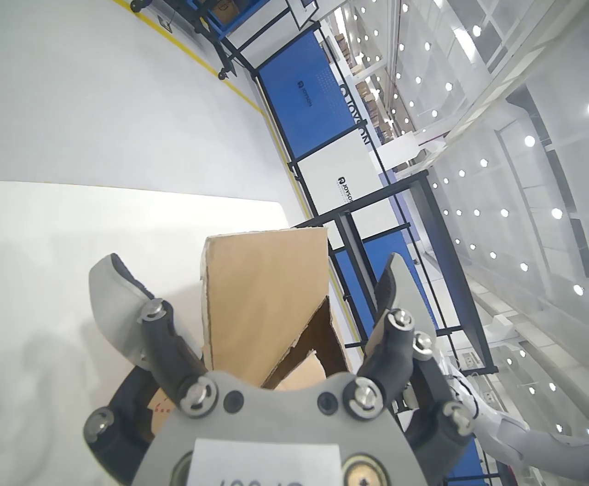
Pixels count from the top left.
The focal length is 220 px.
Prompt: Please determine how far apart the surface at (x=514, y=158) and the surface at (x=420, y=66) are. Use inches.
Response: 96.5 inches.

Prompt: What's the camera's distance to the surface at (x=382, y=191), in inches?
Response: 32.2 inches.

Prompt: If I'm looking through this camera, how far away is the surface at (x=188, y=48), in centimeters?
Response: 186.9 centimeters.

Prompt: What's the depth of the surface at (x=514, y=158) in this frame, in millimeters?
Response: 3500 millimeters.

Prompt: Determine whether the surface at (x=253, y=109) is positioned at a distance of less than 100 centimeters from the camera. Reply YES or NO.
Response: NO.

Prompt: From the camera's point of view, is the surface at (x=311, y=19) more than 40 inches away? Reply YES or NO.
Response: YES.

